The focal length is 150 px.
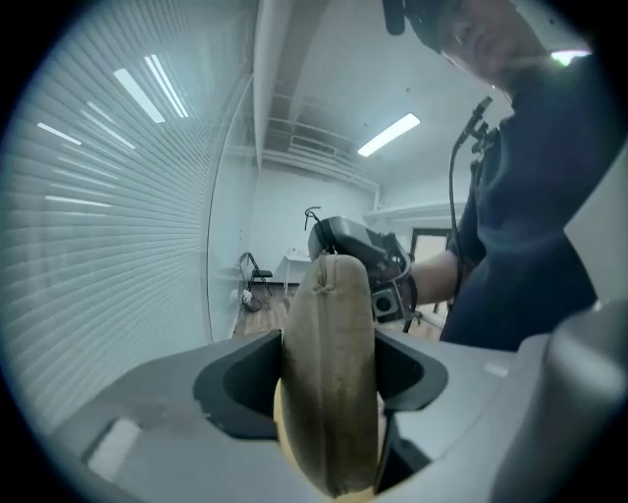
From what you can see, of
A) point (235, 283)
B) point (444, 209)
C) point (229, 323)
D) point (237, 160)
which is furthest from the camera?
point (444, 209)

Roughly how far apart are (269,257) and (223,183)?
2.172 metres

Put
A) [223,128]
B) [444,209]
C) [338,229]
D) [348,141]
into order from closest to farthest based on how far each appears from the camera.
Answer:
[338,229], [223,128], [444,209], [348,141]

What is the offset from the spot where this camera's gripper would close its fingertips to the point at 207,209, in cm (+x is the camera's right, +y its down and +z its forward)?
(-62.0, -30.2, 59.1)

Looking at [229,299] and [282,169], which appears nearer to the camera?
[229,299]

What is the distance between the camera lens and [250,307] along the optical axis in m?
1.931

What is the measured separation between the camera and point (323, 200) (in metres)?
3.222

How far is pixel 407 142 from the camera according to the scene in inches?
85.99

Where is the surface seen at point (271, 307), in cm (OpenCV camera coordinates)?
(-72.1, 83.3, 220.8)

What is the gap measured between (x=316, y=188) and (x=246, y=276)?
7.631ft

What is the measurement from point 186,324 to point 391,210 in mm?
3413

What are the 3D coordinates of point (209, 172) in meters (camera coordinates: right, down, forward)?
(-0.575, -0.438, 0.631)

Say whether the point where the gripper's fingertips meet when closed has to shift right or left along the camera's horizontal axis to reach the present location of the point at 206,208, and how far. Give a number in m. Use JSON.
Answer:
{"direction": "left", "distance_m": 0.619}

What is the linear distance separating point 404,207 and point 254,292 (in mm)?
3273

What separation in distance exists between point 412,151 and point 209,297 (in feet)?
12.744

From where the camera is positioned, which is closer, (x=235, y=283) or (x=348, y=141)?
(x=235, y=283)

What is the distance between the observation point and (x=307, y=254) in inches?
127.87

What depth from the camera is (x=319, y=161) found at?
103.80 inches

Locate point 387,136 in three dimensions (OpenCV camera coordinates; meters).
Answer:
(1.014, -1.717, 1.699)

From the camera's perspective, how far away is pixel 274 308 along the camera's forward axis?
217.3 cm

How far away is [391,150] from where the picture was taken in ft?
8.364

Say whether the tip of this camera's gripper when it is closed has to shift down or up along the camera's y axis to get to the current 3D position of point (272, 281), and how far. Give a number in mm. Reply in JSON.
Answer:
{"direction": "down", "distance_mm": 520}

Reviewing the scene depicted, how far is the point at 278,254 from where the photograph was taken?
3.002 meters

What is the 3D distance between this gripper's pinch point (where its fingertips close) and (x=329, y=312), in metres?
0.027

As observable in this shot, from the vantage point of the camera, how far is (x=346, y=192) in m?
3.408

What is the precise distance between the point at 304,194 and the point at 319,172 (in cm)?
55.0

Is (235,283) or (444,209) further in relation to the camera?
(444,209)
